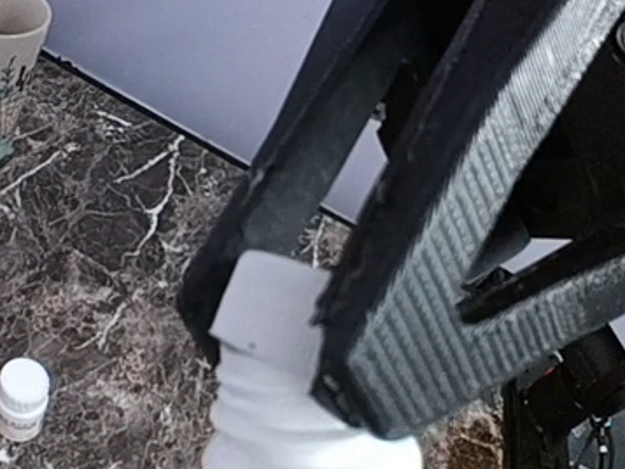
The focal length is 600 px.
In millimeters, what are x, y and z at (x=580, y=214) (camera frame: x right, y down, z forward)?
(55, -3, 115)

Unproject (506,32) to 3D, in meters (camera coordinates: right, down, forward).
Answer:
(0.024, -0.024, 0.067)

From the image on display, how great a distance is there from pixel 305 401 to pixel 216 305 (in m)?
0.021

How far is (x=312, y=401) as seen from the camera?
0.218ft

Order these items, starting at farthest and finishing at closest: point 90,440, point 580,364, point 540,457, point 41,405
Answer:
point 540,457
point 580,364
point 90,440
point 41,405

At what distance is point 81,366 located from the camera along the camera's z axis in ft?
1.293

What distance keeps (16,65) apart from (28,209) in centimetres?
12.1

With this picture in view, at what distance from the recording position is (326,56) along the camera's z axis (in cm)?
10.0

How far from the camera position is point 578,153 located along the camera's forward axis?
9.2cm

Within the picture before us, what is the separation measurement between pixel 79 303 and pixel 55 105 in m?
0.236

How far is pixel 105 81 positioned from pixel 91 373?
0.420 meters

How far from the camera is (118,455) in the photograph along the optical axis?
36.4 cm

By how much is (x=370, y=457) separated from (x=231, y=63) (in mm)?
618

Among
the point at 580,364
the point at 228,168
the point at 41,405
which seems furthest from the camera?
the point at 228,168

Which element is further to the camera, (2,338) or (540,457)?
(540,457)

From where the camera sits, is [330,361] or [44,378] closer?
[330,361]

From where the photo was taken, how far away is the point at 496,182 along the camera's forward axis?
0.213ft

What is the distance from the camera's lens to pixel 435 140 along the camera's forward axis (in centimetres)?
6.5

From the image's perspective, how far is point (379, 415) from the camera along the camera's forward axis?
0.063 m

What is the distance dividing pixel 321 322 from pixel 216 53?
0.619 meters

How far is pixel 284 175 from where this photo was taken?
0.293 feet

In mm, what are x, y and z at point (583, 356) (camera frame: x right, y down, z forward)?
(235, 110, 483)
